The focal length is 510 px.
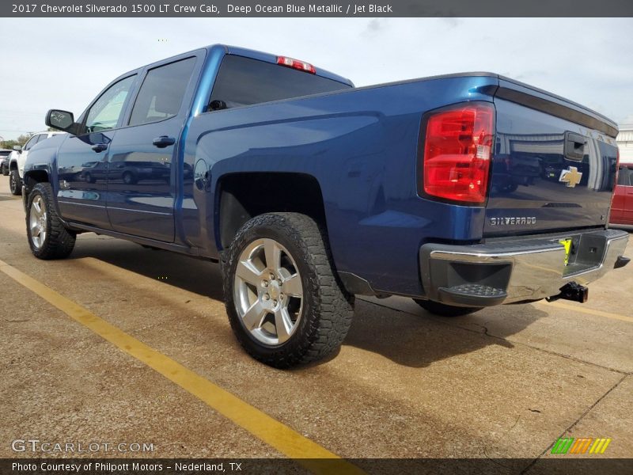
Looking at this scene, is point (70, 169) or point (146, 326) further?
point (70, 169)

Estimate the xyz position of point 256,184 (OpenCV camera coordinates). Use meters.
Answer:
(-0.37, -0.33, 3.17)

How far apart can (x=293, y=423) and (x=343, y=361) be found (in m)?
0.80

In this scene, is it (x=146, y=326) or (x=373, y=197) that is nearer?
(x=373, y=197)

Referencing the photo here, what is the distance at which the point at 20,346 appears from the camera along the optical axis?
2.96m

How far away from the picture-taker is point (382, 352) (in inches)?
123

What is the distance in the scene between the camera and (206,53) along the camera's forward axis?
11.9 ft

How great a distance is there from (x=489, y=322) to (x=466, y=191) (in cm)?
206

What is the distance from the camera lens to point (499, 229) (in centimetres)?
226

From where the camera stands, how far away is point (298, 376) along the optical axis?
8.84ft

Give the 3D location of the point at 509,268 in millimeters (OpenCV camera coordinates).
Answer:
(796, 129, 2113)

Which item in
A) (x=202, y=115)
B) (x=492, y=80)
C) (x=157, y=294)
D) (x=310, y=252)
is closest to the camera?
(x=492, y=80)

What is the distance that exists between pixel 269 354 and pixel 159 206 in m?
1.51

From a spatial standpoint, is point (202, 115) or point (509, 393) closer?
point (509, 393)

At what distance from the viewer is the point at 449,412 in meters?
2.33

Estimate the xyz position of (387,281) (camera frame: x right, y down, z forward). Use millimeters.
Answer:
(327, 203, 2361)

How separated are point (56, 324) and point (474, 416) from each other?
266cm

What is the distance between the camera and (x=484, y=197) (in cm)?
214

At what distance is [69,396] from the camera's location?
236cm

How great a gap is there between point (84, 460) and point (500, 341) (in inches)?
102

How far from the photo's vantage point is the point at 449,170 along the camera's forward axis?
2.10m

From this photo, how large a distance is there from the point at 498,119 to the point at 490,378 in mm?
1408

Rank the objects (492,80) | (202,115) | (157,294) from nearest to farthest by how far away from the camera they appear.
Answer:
(492,80)
(202,115)
(157,294)
